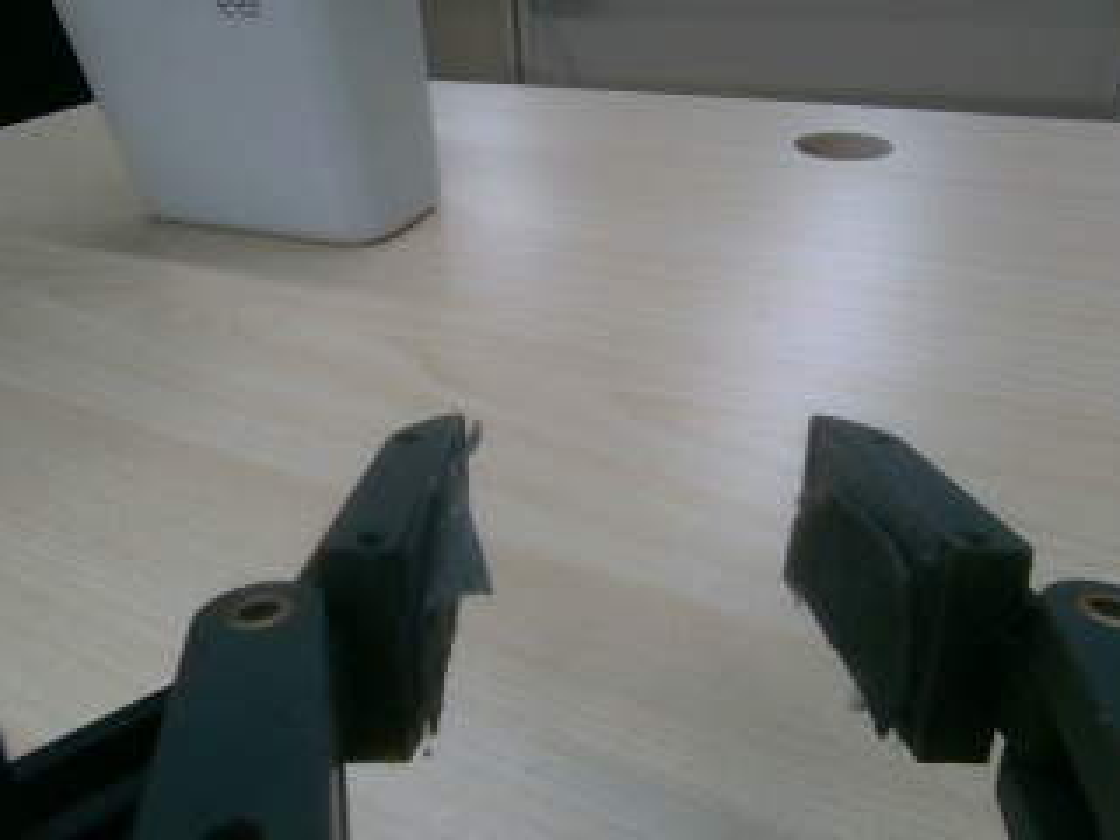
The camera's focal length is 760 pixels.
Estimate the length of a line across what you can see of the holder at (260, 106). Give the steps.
Real size ≈ 14.0 cm
Edges: (106, 122), (432, 122)
Size in the image = 432 - 106 = 326 px
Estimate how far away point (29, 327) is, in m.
0.28
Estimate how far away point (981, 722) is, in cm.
7.3
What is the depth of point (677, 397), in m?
0.22
